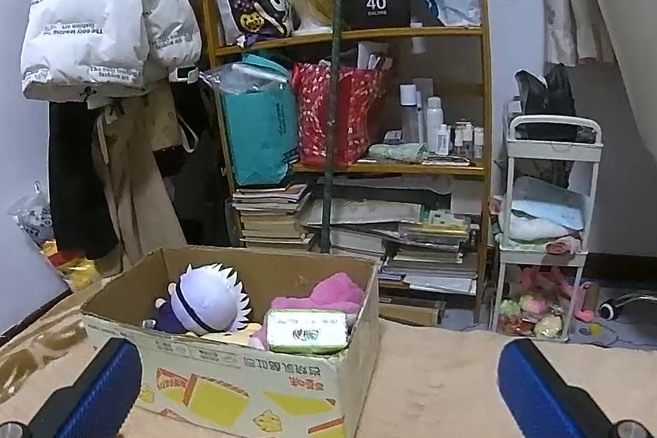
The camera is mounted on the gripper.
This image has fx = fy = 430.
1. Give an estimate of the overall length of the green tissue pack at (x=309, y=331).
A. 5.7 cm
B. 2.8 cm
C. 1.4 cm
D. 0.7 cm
A.
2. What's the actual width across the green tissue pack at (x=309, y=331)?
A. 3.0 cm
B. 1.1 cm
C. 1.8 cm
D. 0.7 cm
A.
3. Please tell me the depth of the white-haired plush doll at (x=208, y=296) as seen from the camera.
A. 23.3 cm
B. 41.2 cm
B.
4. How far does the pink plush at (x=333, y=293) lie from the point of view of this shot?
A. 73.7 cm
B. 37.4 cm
B.
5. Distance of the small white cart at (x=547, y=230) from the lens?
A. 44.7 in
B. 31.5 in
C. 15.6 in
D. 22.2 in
B.
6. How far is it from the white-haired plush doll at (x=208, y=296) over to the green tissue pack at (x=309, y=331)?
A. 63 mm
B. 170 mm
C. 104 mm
B.
